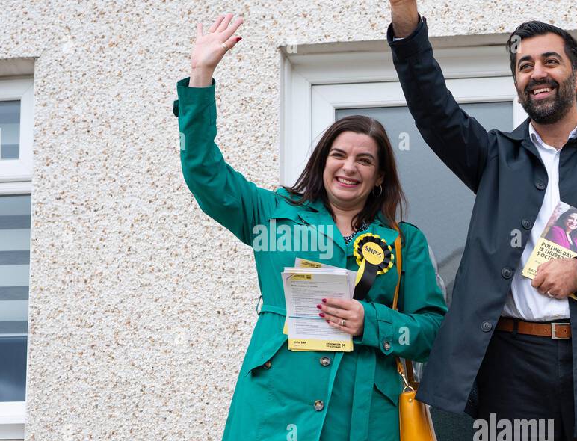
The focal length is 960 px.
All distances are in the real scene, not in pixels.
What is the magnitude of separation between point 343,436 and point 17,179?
2.70 meters

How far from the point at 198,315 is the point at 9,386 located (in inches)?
41.0

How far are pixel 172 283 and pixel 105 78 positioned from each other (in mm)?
1030

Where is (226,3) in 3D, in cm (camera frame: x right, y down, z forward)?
(-29, -101, 454)

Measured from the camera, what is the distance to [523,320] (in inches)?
105

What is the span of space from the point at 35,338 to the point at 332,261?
2.11 meters

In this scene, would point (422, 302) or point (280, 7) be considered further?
point (280, 7)

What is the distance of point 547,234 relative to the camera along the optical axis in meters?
2.67

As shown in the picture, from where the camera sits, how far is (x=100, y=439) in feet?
14.0

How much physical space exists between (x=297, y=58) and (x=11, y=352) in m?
1.96

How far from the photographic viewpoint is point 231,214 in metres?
2.82

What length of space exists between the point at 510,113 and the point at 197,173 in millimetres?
2203

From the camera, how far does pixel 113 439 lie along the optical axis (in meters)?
4.24

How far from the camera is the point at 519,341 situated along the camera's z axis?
2.64 m

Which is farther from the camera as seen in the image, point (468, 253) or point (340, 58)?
point (340, 58)

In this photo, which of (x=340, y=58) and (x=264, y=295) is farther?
(x=340, y=58)

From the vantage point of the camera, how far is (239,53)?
448cm

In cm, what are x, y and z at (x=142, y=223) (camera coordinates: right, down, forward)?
(-67, 1, 441)

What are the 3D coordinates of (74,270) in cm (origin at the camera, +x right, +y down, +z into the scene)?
(-99, 23, 442)

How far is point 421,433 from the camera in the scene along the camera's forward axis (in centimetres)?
266

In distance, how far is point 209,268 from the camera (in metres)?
4.33
